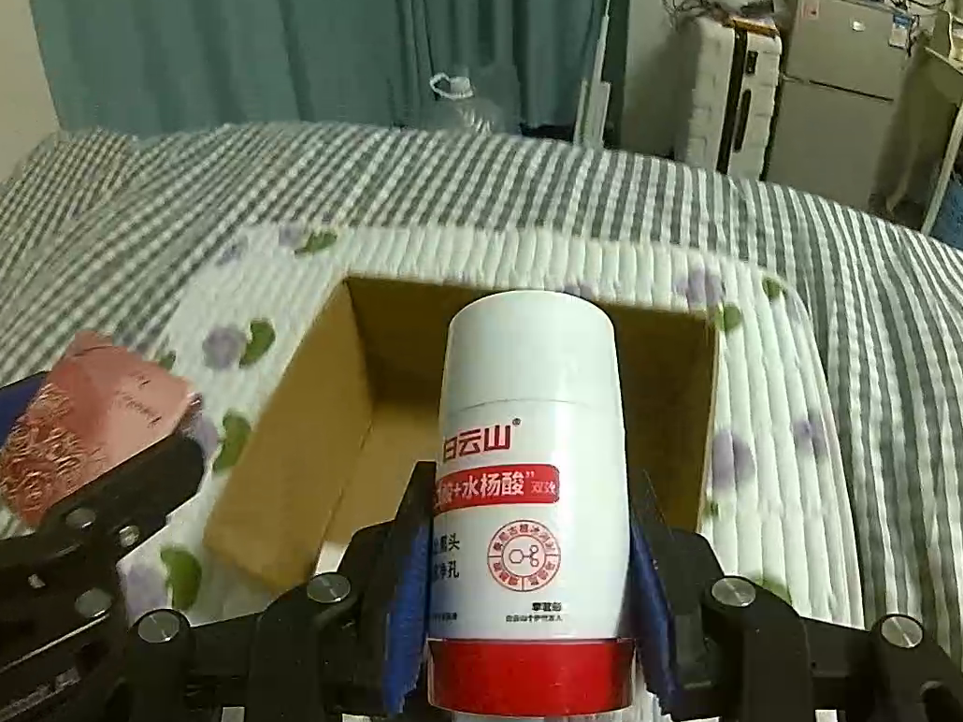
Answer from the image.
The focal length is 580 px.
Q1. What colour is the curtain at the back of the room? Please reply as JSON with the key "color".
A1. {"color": "teal"}

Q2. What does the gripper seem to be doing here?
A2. It is holding a white and red container over an open cardboard box, either putting it in or taking it out.

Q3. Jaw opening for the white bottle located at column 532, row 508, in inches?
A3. 1.3 in

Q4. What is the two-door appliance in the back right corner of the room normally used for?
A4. Keeping food and drinks cold

